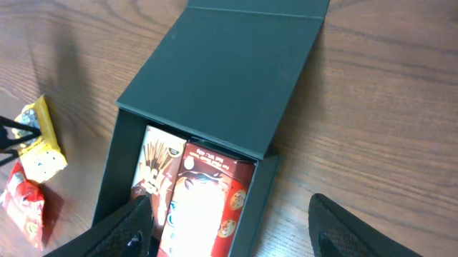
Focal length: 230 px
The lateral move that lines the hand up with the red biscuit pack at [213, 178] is fourteen millimetres to the left.
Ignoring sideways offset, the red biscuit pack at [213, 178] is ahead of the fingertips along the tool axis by one hundred fourteen millimetres.
